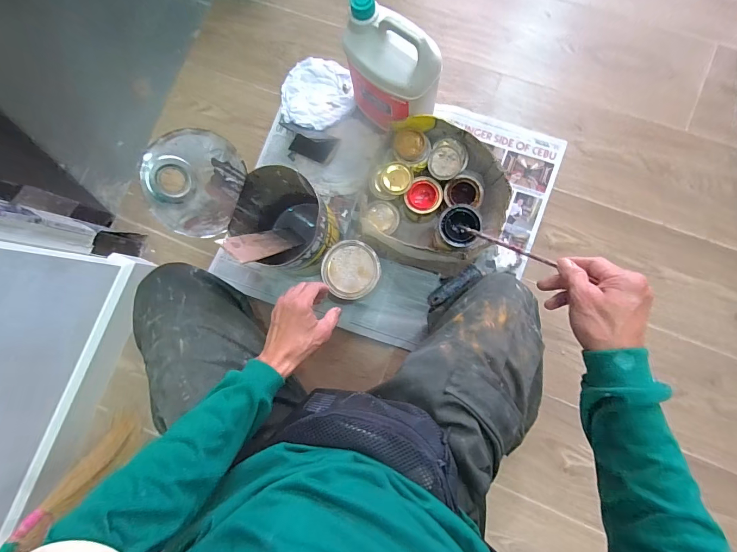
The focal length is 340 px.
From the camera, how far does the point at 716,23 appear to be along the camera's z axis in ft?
2.357

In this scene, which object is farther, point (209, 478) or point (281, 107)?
point (281, 107)

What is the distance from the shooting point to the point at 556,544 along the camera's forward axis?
645mm

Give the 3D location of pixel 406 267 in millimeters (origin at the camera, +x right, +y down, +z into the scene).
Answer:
(79, -18, 718)

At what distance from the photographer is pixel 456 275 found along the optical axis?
712mm

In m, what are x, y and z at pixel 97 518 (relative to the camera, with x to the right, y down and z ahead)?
(-0.224, 0.200, 0.282)

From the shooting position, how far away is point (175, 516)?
32.2 cm

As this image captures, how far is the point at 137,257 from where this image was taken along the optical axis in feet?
2.506

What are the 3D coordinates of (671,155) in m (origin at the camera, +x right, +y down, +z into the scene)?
(0.617, -0.245, 0.696)

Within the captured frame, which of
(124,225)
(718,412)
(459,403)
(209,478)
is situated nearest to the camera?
(209,478)

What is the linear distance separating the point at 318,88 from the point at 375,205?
345 mm

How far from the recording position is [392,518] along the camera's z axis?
0.990 ft

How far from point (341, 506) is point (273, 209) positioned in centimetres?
54.6

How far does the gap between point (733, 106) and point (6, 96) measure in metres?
1.771

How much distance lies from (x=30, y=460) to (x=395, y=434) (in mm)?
759

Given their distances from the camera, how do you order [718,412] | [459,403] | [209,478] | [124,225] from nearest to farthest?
[209,478]
[459,403]
[718,412]
[124,225]

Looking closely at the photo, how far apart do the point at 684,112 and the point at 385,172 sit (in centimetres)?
64.6

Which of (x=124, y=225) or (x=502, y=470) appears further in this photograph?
(x=124, y=225)

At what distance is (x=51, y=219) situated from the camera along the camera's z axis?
58.9 cm

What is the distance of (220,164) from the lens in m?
0.528

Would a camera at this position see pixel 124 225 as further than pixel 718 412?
Yes

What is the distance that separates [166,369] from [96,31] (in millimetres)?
968

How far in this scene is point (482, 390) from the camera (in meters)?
0.465
